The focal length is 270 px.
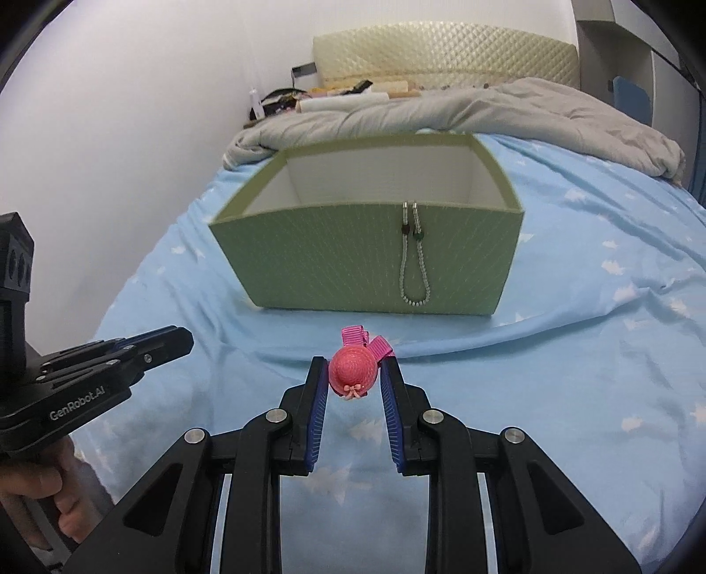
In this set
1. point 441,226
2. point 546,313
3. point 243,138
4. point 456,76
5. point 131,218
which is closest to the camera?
point 441,226

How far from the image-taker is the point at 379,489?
14.0 cm

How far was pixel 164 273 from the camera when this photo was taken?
14.73 inches

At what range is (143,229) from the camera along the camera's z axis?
835 millimetres

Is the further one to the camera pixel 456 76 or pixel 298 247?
pixel 456 76

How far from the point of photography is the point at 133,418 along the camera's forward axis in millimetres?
193

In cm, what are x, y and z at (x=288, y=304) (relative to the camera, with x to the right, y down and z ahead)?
(-6.0, 1.0, 25.9)

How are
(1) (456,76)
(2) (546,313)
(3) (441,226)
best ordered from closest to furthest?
(3) (441,226), (2) (546,313), (1) (456,76)

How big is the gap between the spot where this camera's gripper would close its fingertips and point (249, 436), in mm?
69

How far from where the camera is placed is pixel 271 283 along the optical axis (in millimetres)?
241

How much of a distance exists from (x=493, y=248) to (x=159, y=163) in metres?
1.25

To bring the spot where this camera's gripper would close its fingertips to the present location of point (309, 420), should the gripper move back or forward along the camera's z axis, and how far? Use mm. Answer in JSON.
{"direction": "back", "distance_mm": 51}

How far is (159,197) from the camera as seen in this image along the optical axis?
0.89 meters

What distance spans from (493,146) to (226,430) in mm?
669

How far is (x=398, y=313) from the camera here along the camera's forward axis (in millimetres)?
237

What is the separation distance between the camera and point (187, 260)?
0.38 metres

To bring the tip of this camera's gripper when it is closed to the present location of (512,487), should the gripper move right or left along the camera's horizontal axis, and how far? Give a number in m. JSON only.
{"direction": "right", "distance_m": 0.039}

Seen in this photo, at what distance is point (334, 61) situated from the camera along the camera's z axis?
1206 mm

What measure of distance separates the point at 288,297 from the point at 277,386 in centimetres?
8.4

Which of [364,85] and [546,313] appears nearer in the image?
[546,313]

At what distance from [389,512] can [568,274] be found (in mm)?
279

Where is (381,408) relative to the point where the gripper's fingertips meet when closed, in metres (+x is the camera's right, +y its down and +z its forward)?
(0.021, 0.044, 0.051)

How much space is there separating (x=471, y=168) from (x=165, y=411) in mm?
416

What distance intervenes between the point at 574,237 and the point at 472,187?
6.12 inches

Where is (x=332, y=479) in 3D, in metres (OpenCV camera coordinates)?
(-0.011, 0.122, 0.150)

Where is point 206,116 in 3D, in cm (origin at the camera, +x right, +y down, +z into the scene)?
(-74.4, -92.3, 103.6)

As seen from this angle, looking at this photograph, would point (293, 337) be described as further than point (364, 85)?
No
